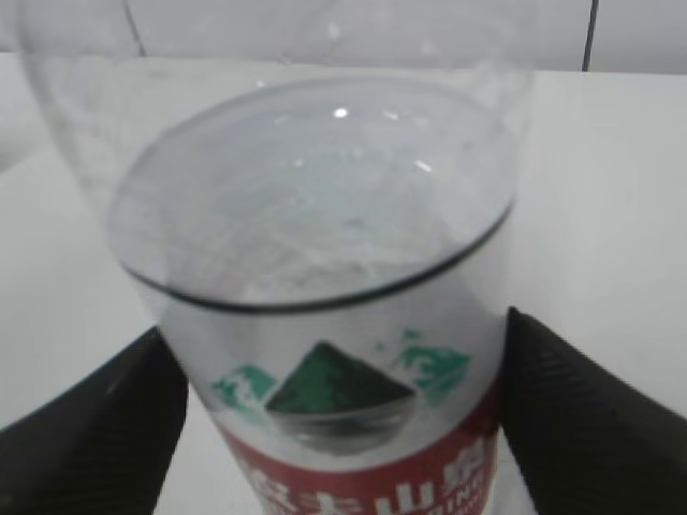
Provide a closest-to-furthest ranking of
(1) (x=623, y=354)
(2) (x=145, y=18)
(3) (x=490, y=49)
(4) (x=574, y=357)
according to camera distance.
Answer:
(4) (x=574, y=357) → (1) (x=623, y=354) → (3) (x=490, y=49) → (2) (x=145, y=18)

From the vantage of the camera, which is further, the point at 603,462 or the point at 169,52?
the point at 169,52

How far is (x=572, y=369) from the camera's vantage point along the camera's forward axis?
9.1cm

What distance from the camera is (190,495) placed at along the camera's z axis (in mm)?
182

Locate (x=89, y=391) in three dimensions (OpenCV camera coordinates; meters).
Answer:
(-0.042, 0.025, 0.088)

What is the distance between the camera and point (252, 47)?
1.520ft

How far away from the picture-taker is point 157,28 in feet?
1.592

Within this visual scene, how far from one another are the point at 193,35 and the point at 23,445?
1.523 ft

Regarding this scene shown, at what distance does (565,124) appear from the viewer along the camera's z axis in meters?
0.334

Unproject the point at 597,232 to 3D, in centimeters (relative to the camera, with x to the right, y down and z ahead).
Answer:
(12.2, -0.3, 25.7)

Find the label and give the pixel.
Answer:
(344, 409)

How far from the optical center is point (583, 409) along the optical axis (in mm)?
82

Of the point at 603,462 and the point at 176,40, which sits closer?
the point at 603,462

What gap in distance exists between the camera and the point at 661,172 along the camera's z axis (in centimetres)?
28.7

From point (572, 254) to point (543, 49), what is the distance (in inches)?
7.78

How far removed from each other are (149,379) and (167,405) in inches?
0.45

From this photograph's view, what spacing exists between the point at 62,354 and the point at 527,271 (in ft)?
0.697

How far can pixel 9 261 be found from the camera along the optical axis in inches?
11.48
